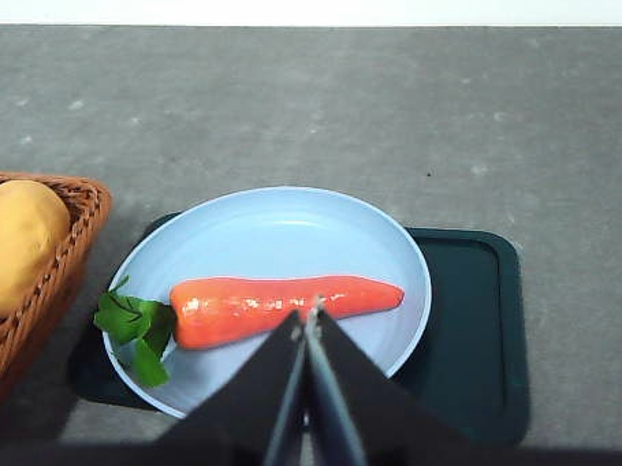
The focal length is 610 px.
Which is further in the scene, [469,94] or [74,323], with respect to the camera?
[469,94]

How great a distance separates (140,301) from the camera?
334 mm

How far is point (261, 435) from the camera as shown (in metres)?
0.082

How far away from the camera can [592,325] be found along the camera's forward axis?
14.72 inches

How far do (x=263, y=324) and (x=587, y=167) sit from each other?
296 mm

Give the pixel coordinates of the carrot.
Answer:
(285, 304)

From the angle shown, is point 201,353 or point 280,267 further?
point 280,267

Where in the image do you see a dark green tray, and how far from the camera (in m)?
[473,319], 0.380 m

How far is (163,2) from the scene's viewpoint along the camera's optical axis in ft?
2.491

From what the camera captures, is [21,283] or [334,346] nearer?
[334,346]

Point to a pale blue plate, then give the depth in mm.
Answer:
(269,224), 445 mm

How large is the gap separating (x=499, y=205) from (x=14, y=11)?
2.279 ft

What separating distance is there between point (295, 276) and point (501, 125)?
0.254 metres

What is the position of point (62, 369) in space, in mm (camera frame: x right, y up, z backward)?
(-152, -84, -382)

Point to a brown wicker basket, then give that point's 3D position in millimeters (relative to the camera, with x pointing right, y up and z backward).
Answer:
[51,293], at (-145, -33, -346)

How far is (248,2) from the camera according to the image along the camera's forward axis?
0.737 m

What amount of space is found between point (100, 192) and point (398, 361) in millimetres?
226

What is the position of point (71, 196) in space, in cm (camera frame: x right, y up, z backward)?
(-16.2, 2.5, -41.6)

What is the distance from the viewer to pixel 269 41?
28.13 inches

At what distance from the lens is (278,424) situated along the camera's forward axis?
89 millimetres

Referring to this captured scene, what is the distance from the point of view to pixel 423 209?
0.467m
